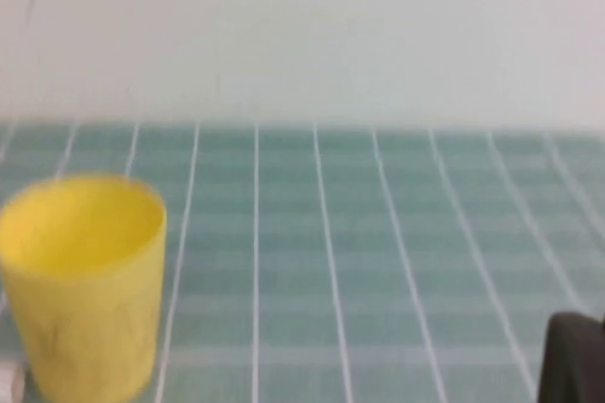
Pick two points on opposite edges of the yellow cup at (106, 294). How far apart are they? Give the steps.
Actual span ≈ 7.2 cm
Endpoints: (6, 294), (161, 294)
Apparent span = 161 - 6 = 155 px
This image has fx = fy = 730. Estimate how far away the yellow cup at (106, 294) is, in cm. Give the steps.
Distance from the camera = focal length × actual span / apparent span = 730 × 7.2 / 155 = 33.9 cm
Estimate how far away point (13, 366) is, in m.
0.368
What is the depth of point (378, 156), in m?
0.600
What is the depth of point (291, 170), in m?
0.576
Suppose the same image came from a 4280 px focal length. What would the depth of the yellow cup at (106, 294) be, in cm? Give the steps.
Distance from the camera = focal length × actual span / apparent span = 4280 × 7.2 / 155 = 198.8 cm
